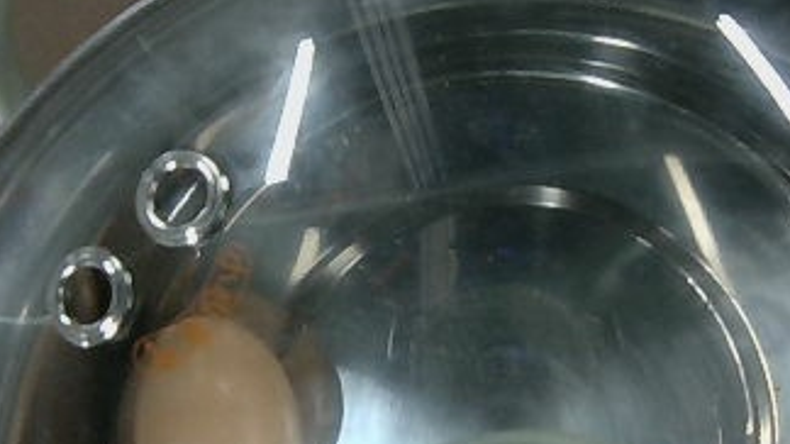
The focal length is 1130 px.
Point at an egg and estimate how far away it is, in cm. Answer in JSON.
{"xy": [213, 423], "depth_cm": 26.0}
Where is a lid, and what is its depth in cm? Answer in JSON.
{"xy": [501, 179], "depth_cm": 27.9}
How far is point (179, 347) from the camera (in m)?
0.26
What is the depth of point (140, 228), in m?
0.22
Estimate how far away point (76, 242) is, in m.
0.21
